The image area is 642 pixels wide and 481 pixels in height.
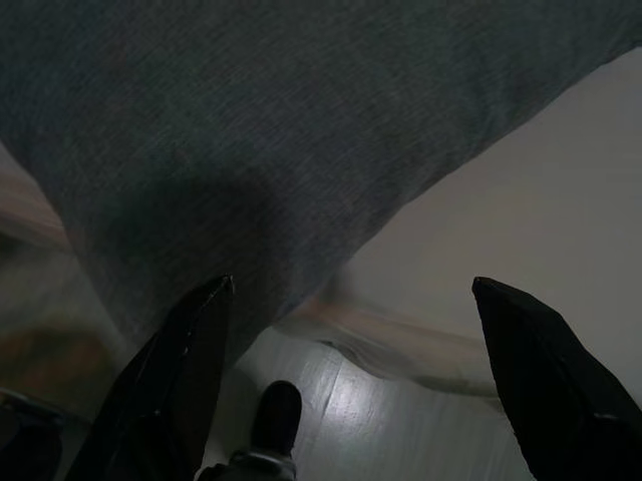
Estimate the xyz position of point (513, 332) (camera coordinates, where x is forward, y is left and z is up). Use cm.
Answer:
(9.0, -4.3, -2.1)

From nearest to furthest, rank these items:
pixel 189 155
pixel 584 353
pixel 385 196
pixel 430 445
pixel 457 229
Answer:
pixel 584 353 < pixel 189 155 < pixel 385 196 < pixel 457 229 < pixel 430 445

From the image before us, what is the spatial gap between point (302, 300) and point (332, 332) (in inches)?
5.21

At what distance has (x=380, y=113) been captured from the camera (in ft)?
0.475

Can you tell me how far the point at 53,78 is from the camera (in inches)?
6.07

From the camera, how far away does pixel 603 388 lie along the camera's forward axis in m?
0.068

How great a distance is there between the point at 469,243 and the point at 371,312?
7.3 centimetres

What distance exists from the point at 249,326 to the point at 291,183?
0.173 feet

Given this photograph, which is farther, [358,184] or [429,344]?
[429,344]

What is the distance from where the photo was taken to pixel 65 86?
150 millimetres

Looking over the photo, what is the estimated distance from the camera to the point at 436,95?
0.152 metres

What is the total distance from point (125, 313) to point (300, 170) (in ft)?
0.248

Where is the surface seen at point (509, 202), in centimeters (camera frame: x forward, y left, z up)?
(25.3, -12.0, 2.1)

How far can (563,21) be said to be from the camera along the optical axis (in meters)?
0.173

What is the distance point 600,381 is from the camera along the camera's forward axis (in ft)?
0.227

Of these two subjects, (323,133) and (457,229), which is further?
(457,229)

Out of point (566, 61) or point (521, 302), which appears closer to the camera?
point (521, 302)

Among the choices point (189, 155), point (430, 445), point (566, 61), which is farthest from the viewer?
point (430, 445)

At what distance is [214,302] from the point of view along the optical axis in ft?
0.306

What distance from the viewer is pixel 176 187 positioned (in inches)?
5.19

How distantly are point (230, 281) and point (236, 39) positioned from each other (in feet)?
0.286

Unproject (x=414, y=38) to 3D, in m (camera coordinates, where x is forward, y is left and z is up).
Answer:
(0.150, -0.036, 0.073)

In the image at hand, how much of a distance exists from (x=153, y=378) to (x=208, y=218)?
0.069 metres
